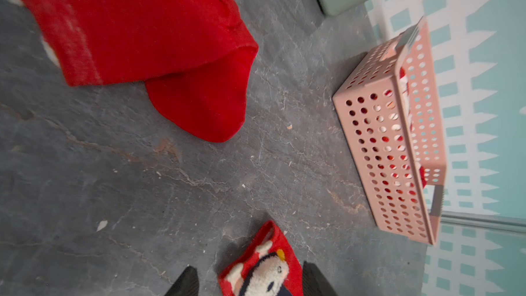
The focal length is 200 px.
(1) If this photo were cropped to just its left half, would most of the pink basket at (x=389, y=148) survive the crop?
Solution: no
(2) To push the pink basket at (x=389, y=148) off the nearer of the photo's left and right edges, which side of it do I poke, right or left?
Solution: left
